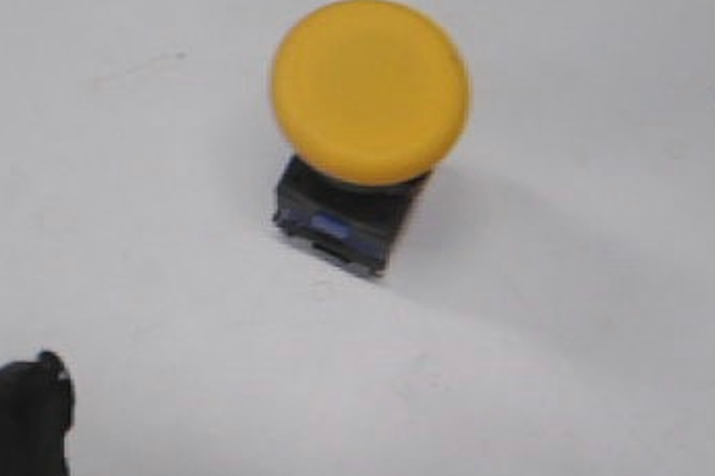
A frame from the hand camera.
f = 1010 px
Edge to edge, the yellow button at pixel <369, 85> spans 1.4 inches.
